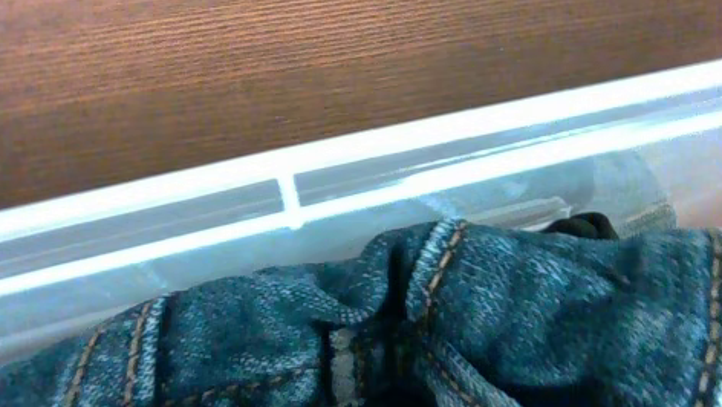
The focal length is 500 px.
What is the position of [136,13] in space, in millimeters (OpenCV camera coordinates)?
(-92, -78, 208)

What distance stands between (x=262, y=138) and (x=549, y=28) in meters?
0.140

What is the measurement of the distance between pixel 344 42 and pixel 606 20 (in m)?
0.125

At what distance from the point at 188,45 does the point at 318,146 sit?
0.224 feet

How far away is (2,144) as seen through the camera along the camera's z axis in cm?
18.9

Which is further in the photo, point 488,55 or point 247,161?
point 488,55

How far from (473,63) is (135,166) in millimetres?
146

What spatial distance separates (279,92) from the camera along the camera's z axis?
0.206m

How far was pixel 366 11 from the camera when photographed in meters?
0.220

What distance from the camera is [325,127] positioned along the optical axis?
0.205 m

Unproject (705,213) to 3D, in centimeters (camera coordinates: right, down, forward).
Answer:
(15.4, 0.4, 21.5)

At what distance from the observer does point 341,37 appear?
0.708 feet

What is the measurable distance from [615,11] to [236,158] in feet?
0.620

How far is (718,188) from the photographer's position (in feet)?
0.717

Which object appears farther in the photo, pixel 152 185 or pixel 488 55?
pixel 488 55

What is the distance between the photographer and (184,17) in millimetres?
210

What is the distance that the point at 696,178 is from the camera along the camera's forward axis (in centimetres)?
22.1

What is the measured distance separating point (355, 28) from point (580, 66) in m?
0.104

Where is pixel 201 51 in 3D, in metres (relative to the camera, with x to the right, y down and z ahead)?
(-0.065, -0.062, 0.207)

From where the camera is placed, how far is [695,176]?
22.1 cm

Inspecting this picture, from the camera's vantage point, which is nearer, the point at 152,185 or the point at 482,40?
the point at 152,185
